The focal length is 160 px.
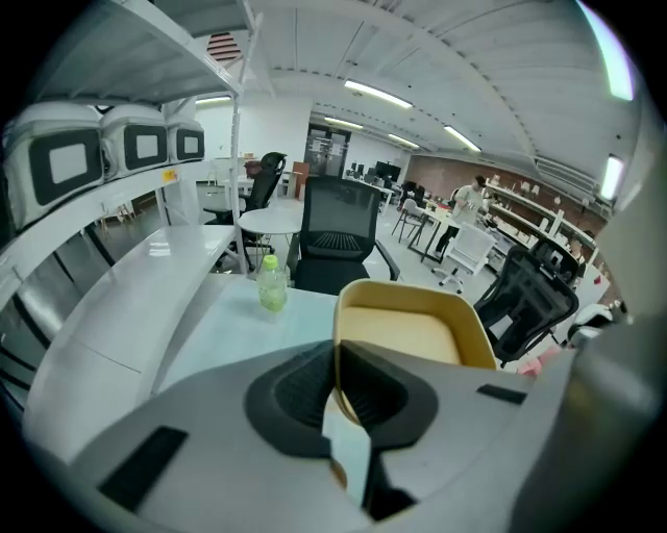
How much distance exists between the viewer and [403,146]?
15.804ft

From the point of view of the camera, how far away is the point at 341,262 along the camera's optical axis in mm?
1099

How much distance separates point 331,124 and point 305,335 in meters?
6.438

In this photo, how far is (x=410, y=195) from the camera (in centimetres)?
502.4

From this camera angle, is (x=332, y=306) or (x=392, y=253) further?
(x=392, y=253)

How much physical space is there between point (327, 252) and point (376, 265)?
114.0 cm

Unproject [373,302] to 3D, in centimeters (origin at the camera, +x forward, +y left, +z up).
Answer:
(15.3, -3.9, -3.8)

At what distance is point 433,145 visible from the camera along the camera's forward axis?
168.59 inches

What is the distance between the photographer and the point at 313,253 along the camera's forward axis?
103.4 cm

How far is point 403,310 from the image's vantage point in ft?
0.522

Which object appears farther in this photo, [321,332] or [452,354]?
[321,332]

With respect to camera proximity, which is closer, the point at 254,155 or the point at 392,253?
the point at 392,253

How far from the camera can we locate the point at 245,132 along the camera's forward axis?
2899 millimetres

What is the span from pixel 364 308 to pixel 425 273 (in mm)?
2331

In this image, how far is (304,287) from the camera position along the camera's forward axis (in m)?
0.845

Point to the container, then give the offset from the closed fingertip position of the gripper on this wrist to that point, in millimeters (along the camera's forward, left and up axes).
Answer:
(417, 327), offset (42, -82, -15)

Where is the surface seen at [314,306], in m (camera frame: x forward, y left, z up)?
(0.484, 0.064, -0.133)

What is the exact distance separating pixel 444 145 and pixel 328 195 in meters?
5.971
